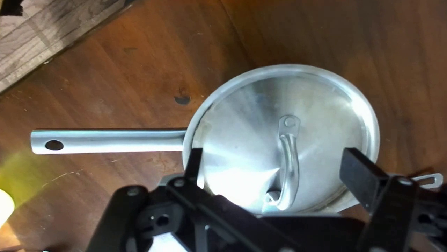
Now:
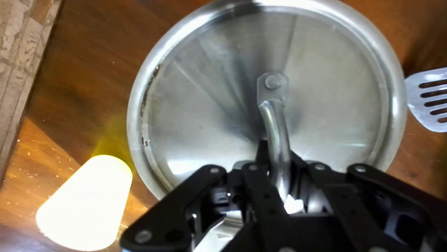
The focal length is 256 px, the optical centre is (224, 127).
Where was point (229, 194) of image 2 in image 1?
moved
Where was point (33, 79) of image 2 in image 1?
out of view
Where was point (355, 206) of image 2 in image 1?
on the gripper
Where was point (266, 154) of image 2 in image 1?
moved
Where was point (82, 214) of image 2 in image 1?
out of view
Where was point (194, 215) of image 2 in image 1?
on the gripper
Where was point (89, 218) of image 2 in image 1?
out of view
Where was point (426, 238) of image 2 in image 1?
on the gripper
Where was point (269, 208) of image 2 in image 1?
on the gripper
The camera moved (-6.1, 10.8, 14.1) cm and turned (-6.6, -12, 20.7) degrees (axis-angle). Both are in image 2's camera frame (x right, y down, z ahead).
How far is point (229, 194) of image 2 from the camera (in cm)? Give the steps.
Match in image 1: it moved, so can't triangulate
Depth ≈ 11.9 cm
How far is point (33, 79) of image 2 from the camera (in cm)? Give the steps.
Match in image 1: out of view, so can't triangulate
Depth ≈ 26.4 cm
